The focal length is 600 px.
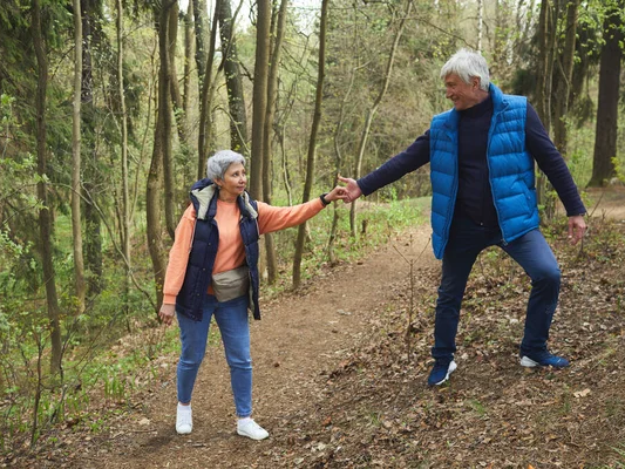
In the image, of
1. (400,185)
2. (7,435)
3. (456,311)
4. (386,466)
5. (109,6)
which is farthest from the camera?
(400,185)

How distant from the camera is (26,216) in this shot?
9921 millimetres

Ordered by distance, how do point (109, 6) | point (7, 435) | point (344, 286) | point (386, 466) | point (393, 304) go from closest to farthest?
point (386, 466)
point (7, 435)
point (393, 304)
point (344, 286)
point (109, 6)

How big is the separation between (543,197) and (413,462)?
23.9 ft

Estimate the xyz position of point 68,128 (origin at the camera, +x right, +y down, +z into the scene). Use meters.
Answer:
(-4.26, -1.85, 10.49)

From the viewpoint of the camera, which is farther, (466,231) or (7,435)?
(7,435)

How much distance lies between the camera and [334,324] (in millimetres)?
8747

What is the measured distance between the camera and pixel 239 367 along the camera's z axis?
4871 millimetres

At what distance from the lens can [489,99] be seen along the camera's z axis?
422 cm

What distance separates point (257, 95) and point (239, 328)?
5.14 m

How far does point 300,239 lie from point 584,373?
6565mm

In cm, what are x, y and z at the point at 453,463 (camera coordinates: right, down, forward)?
(86, 140, 363)

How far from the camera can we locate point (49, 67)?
1197 cm

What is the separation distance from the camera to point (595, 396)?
3.88 meters

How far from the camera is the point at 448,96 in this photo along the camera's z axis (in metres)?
4.23

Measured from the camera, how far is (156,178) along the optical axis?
35.4 feet

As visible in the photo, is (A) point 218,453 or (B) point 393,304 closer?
(A) point 218,453

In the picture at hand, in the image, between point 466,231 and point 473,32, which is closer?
point 466,231

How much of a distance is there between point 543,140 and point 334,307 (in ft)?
19.3

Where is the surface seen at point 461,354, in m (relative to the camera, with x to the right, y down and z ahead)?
(1.35, 1.09, 5.37)

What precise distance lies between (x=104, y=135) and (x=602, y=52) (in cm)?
1437

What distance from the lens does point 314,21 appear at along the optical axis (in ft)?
49.5

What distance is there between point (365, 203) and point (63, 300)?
12.4 m
